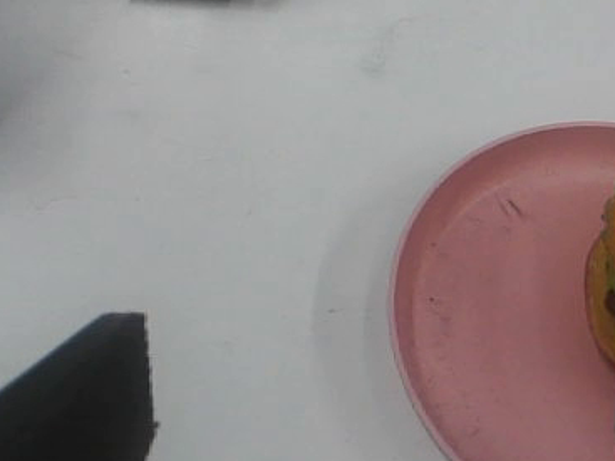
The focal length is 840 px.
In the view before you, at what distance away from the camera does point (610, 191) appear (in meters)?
0.419

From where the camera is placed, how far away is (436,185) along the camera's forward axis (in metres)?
0.406

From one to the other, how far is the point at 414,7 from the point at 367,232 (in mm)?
182

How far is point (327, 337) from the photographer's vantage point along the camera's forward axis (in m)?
0.401

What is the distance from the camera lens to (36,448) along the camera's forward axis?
0.089 m

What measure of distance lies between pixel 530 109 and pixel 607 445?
0.202 m

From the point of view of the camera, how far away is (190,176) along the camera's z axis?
463mm

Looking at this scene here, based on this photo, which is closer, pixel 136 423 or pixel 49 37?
pixel 136 423

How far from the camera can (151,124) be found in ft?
1.594

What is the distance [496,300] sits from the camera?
39.6 centimetres

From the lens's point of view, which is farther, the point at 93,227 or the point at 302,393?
the point at 93,227

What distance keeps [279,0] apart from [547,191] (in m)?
0.230

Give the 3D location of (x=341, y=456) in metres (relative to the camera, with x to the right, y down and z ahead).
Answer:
(0.015, 0.096, 0.369)

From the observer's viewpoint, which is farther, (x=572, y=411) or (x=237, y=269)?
(x=237, y=269)

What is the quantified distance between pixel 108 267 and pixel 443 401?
0.588ft

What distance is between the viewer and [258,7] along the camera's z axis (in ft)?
1.773

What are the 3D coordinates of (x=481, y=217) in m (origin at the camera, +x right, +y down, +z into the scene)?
(0.088, -0.006, 0.417)

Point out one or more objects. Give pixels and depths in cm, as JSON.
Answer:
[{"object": "pink plate", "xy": [503, 322], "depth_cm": 39.0}]
